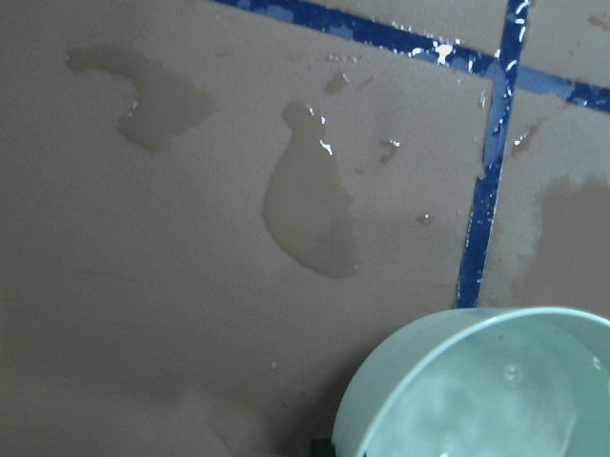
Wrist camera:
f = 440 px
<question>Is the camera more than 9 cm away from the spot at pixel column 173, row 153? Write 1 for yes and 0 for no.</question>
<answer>1</answer>
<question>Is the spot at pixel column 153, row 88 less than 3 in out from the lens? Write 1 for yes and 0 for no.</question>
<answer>0</answer>
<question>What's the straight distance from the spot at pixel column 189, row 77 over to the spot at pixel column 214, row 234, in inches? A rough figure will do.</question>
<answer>2 in</answer>
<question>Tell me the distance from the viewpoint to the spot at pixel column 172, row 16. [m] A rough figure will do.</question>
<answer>0.16 m</answer>
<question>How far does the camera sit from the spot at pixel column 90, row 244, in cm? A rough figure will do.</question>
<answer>16 cm</answer>
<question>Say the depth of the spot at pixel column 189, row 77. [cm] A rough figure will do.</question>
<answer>16 cm</answer>
